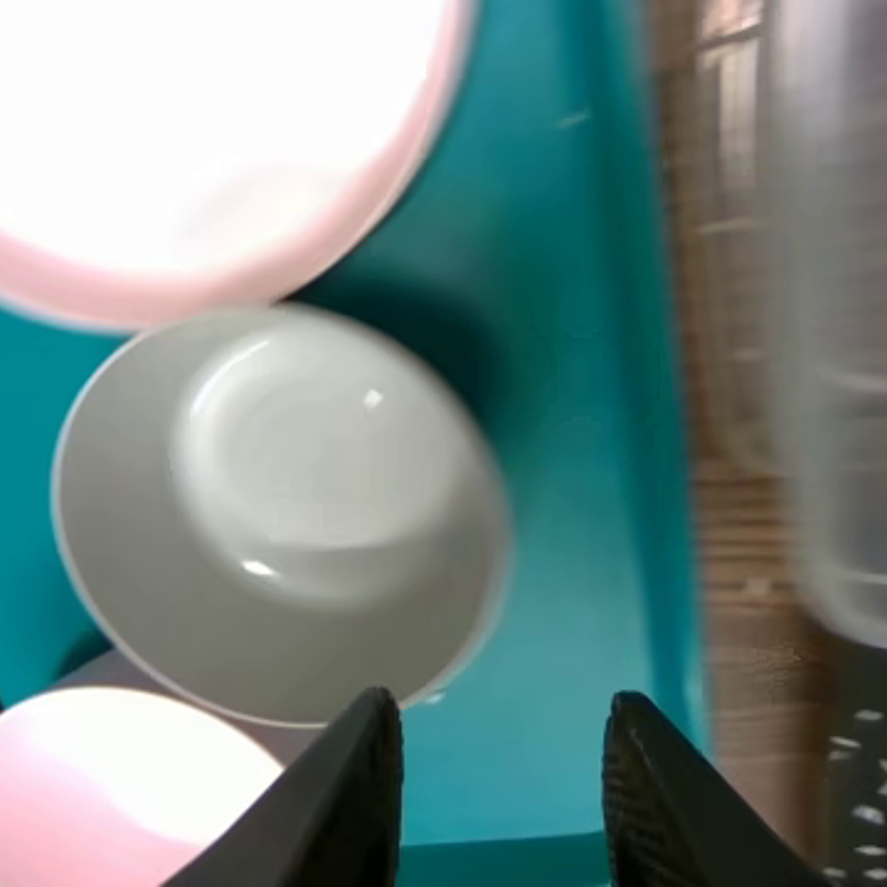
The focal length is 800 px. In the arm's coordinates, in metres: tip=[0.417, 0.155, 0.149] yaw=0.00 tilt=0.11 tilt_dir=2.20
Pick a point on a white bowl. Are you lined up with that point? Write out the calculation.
White bowl: at (277, 494)
Going straight down, the gripper lands at: (534, 391)
Gap right in the picture ≈ -0.080 m
Gap up in the picture ≈ -0.035 m
Picture right, in the arm's axes = (cos(yaw), sin(yaw)) = (cos(0.00), sin(0.00)) = (1.000, 0.000)
Picture up, in the arm's axes = (-sin(yaw), cos(yaw)) = (0.000, 1.000)
Move = gap right × picture right + gap up × picture up = -0.080 × (1.000, 0.000) + (-0.035) × (0.000, 1.000) = (-0.080, -0.035) m
New position = tip + move = (0.417, 0.155) + (-0.080, -0.035) = (0.337, 0.120) m
Distance to move = √((-0.080)² + (-0.035)²) = 0.087 m
Lined up (within 0.02 m)? 0.087 ≥ 0.02, so no
